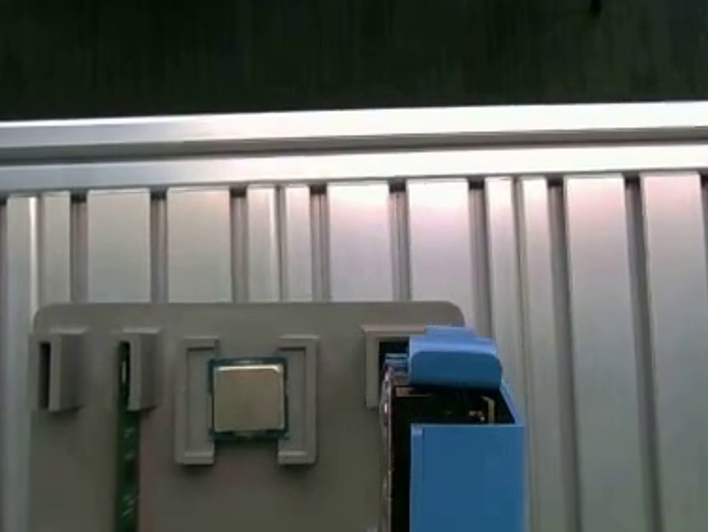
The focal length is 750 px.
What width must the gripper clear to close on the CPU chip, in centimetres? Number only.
3.3
